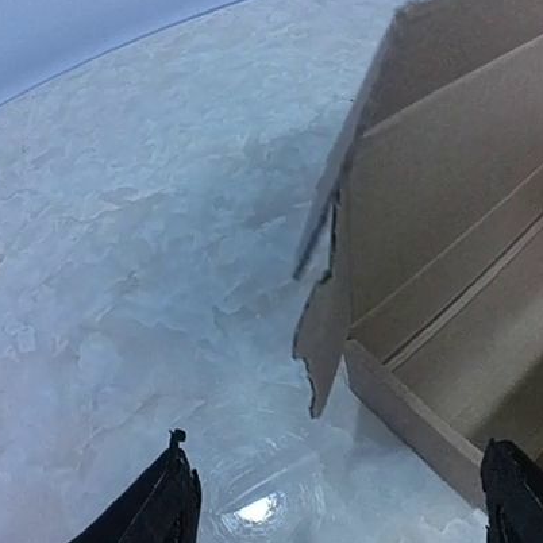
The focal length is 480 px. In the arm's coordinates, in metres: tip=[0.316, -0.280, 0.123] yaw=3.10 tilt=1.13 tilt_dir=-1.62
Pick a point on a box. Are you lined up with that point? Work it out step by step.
Box: at (507, 315)
Where the gripper would land if lowered vertically: (335, 514)
Error right in the image: about 0.093 m
Error up in the image: about 0.097 m
Image right, in the arm's axes = (cos(yaw), sin(yaw)) = (cos(3.10), sin(3.10)) = (-0.999, 0.042)
Image up, in the arm's axes = (-sin(yaw), cos(yaw)) = (-0.042, -0.999)
Move = error right * image right + error up * image up = 0.093 * (-0.999, 0.042) + 0.097 * (-0.042, -0.999) = (-0.097, -0.093) m
Target = tip + move = (0.316, -0.280) + (-0.097, -0.093) = (0.219, -0.373) m
Distance to move = sqrt((-0.097)^2 + (-0.093)^2) = 0.134 m
Lined up (within 0.02 m)? 0.134 >= 0.02, so no
